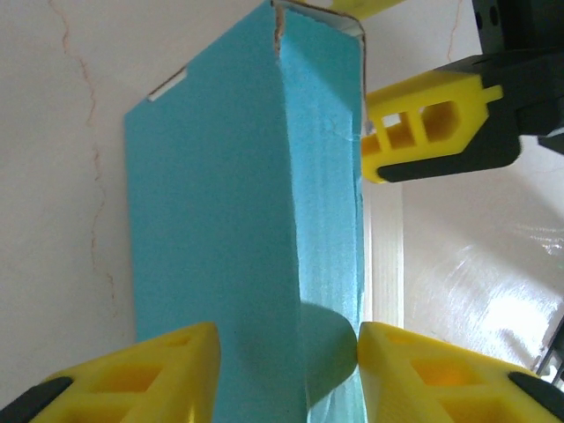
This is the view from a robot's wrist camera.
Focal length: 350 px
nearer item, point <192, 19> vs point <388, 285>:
point <192, 19>
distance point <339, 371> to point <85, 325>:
5.8 inches
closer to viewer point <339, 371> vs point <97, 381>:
point <97, 381>
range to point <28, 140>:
6.4 inches
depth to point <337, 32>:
3.2 inches
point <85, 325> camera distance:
6.9 inches
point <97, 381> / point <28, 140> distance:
5.8 inches
